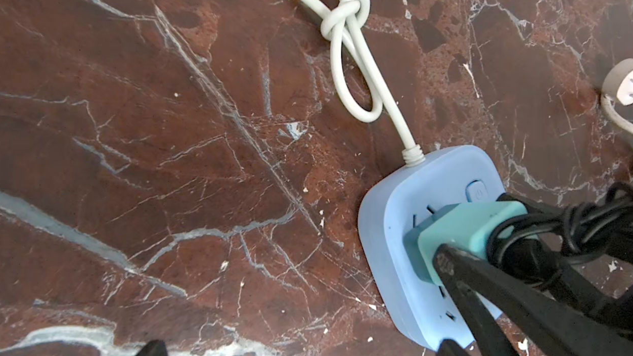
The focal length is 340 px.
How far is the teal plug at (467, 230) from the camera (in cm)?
15.9
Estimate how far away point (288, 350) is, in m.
0.181
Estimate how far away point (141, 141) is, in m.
0.162
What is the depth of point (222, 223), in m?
0.173
